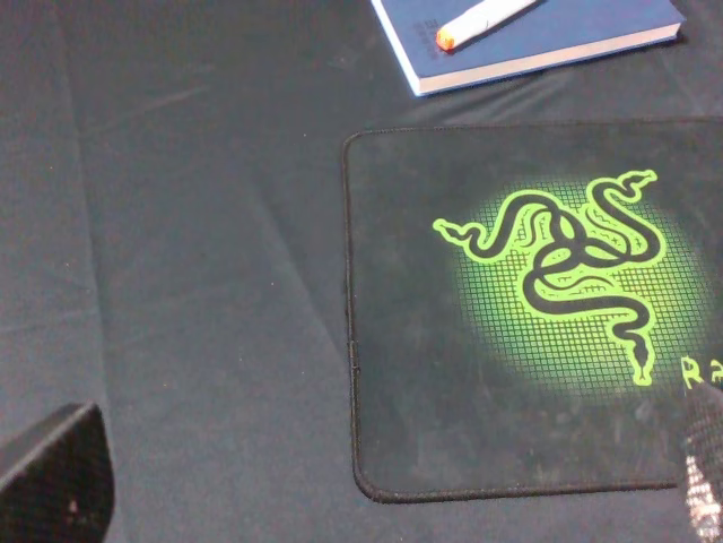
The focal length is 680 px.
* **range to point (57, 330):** 38.3 cm
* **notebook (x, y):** (588, 28)
